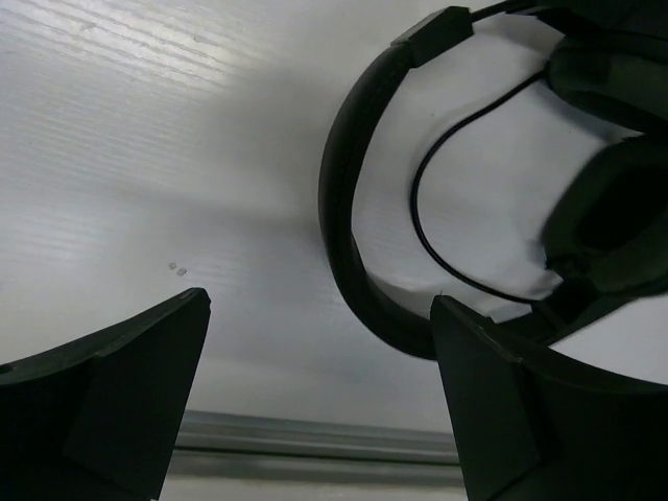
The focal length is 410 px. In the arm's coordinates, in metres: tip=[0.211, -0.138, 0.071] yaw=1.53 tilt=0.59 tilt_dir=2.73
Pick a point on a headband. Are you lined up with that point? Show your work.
Headband: at (347, 208)
Where the gripper would land: (294, 248)
Offset right in the picture ≈ 0.017 m
Offset up in the picture ≈ 0.028 m
Picture right, in the arm's axes = (cos(yaw), sin(yaw)) = (cos(1.53), sin(1.53)) = (0.041, 0.999)
Picture up, in the arm's axes = (-sin(yaw), cos(yaw)) = (-0.999, 0.041)
Move = offset right × picture right + offset up × picture up = 0.017 × (0.041, 0.999) + 0.028 × (-0.999, 0.041) = (-0.027, 0.018) m
New position = tip + move = (0.211, -0.138) + (-0.027, 0.018) = (0.184, -0.120) m
Length of the move = √((-0.027)² + 0.018²) = 0.032 m
Lined up (within 0.02 m)? 0.032 ≥ 0.02, so no
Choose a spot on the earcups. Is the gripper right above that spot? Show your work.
Earcups: at (611, 224)
Where the gripper would land: (294, 248)
Offset right in the picture ≈ 0.149 m
Offset up in the picture ≈ 0.015 m
Picture right, in the arm's axes = (cos(yaw), sin(yaw)) = (cos(1.53), sin(1.53)) = (0.041, 0.999)
Picture up, in the arm's axes = (-sin(yaw), cos(yaw)) = (-0.999, 0.041)
Move = offset right × picture right + offset up × picture up = 0.149 × (0.041, 0.999) + 0.015 × (-0.999, 0.041) = (-0.009, 0.149) m
New position = tip + move = (0.211, -0.138) + (-0.009, 0.149) = (0.202, 0.011) m
Length of the move = √((-0.009)² + 0.149²) = 0.149 m
Lined up (within 0.02 m)? 0.149 ≥ 0.02, so no
